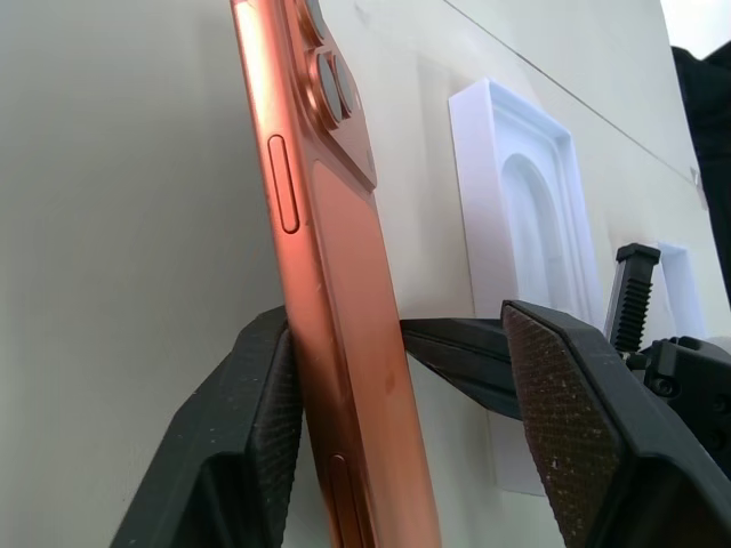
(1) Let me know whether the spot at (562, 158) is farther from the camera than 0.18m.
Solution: Yes.
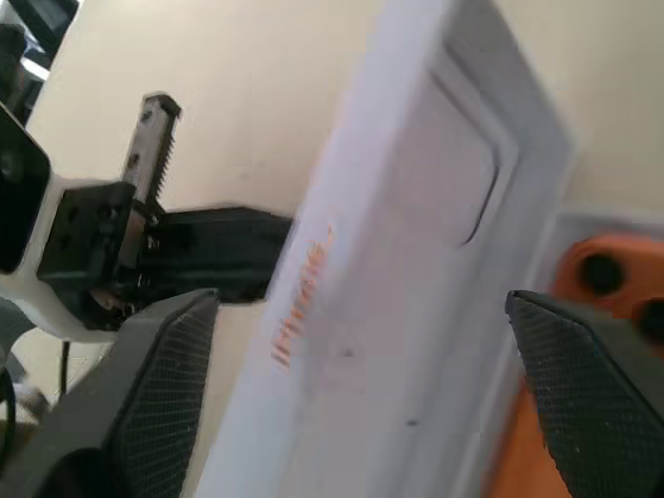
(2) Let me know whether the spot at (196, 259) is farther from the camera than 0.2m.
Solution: No.
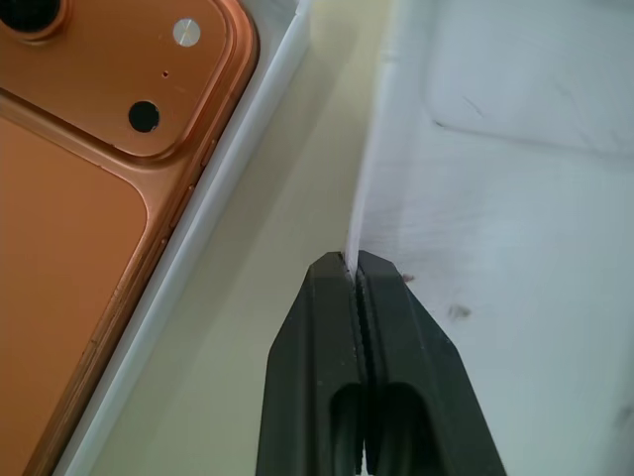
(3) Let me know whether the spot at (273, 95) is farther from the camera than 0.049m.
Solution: Yes.
